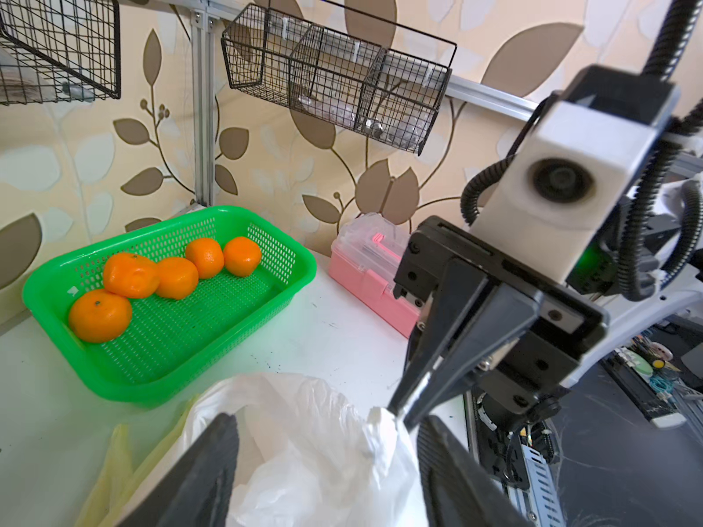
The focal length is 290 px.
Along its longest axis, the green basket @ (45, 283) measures 374 millimetres.
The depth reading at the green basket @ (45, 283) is 395 millimetres.
